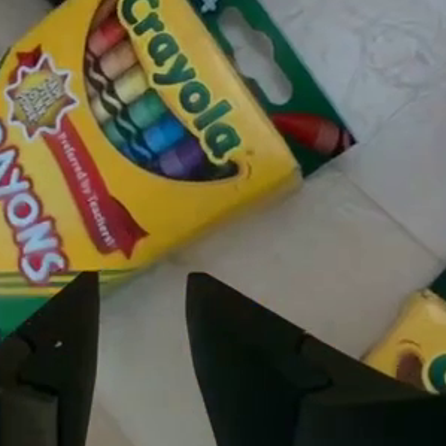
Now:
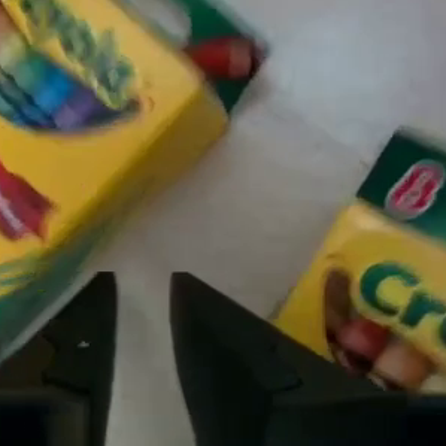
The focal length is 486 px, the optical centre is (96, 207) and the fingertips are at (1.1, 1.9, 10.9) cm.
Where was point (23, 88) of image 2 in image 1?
[135, 123]
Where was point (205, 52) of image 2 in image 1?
[295, 124]
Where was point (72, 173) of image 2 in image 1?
[166, 209]
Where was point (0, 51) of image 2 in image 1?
[121, 83]
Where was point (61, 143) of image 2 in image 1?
[162, 182]
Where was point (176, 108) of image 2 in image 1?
[270, 181]
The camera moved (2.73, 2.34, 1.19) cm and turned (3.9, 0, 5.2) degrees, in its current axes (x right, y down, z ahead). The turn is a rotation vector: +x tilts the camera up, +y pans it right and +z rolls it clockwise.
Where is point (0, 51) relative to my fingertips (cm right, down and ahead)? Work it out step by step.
In image 1: (121, 83)
Lens distortion: small
Corrected for the turn = (121, 83) rotated by (-3.9, 0, -5.2) degrees = (111, 116)
Shift in x = 111 - 0 = 111 px
Pixels from centre = 111 - 96 = 15 px
Depth = (focal length * move right - pixels from centre * move ahead) / shift = (486 * 2.73 - 15 * 1.19) / 111 = (1326.78 - 17.85) / 111 = 1308.93 / 111 = 11.8 cm
Right of the camera = (x - centre x) * depth / focal length = (0 - 96) * 11.8 / 486 = -2.3 cm
Down from the camera = (y - centre y) * depth / focal length = (51 - 207) * 11.8 / 486 = -3.8 cm
Offset = (right, down, depth) - fingertips = (-2.3, -3.8, 11.8) - (1.1, 1.9, 10.9) = (-3.4, -5.7, 0.9) cm
Between the fingers? no
